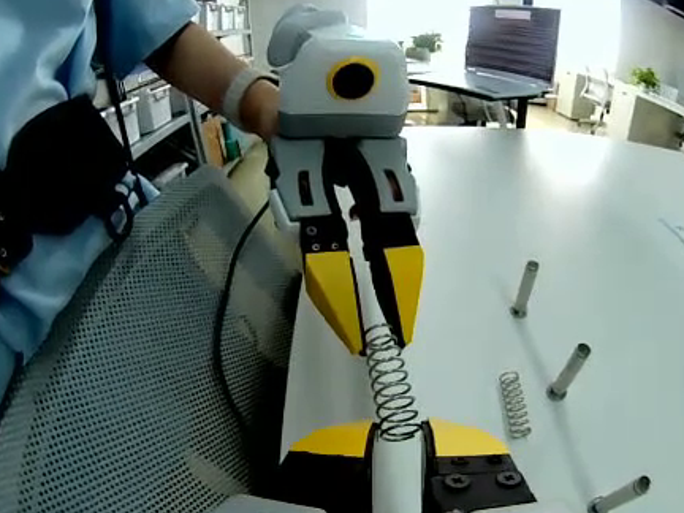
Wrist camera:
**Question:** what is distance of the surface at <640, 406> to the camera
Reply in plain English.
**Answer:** I'd say 0.17 metres.

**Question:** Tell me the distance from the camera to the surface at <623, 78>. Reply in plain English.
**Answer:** About 2.91 metres from the camera.

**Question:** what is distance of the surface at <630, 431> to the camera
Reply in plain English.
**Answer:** It's about 0.16 metres away.

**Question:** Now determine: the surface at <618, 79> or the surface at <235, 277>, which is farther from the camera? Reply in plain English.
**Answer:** That's the surface at <618, 79>.

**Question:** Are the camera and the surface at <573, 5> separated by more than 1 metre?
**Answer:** yes

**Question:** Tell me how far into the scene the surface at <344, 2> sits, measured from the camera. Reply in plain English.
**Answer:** It's about 3.23 metres away.

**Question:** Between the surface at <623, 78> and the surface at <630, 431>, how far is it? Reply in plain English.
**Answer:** Looks like 5.19 metres.

